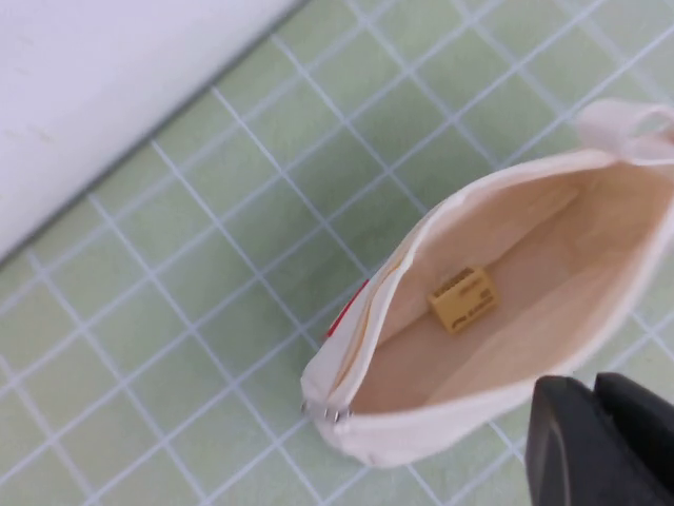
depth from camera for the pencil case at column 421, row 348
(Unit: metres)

~0.368m

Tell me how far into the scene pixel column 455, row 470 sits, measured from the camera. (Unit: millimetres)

~353mm

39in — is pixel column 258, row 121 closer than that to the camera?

Yes

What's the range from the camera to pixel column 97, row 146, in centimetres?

~37.4cm

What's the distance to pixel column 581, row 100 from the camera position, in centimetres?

~39.8cm

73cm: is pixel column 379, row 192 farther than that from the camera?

No

